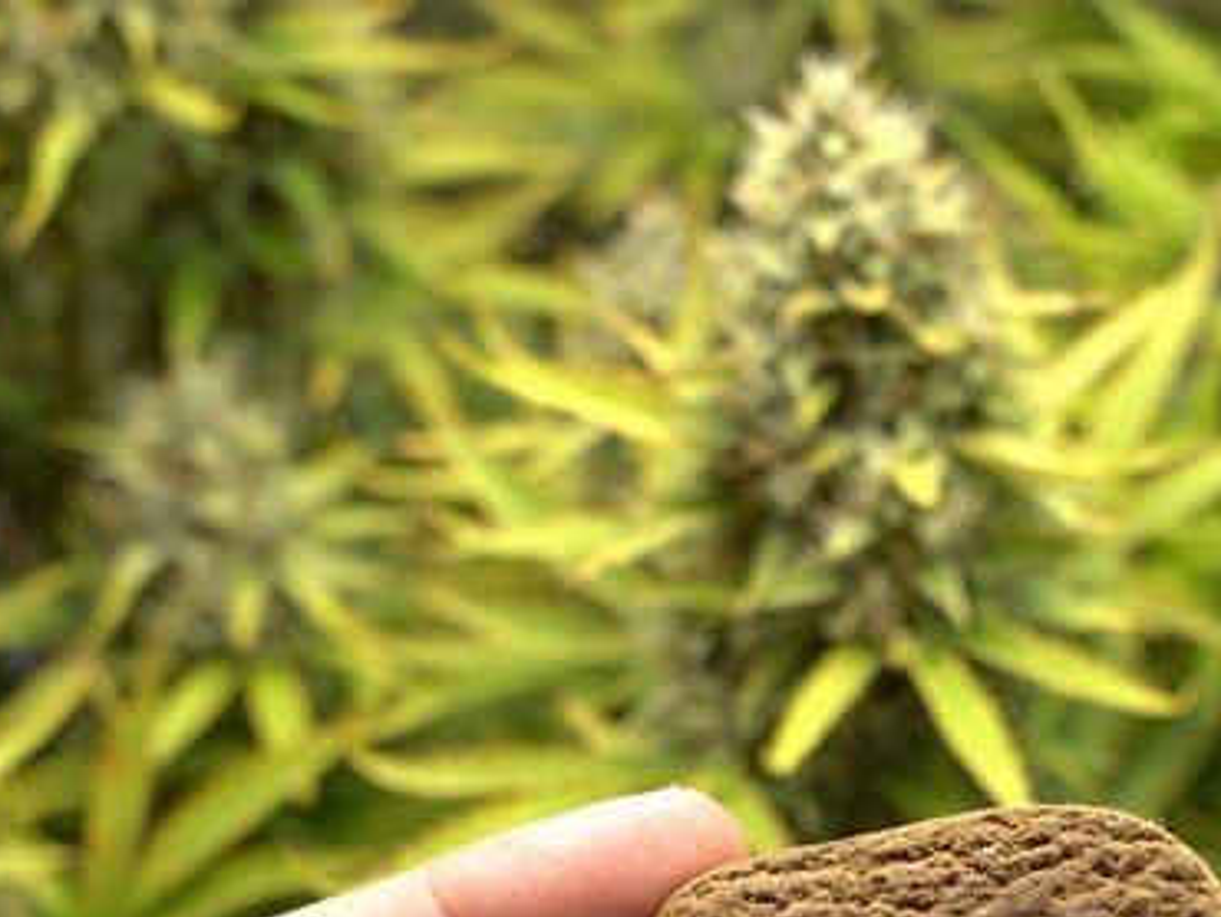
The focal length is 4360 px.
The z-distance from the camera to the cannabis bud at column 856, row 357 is 51.2 centimetres.
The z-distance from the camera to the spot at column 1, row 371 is 63.3 centimetres.
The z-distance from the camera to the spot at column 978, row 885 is 42.2 centimetres.
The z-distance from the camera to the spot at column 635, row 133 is 70.2 centimetres.
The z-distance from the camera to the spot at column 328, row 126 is 62.0 centimetres.
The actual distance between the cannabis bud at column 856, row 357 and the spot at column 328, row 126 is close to 14.0 centimetres.
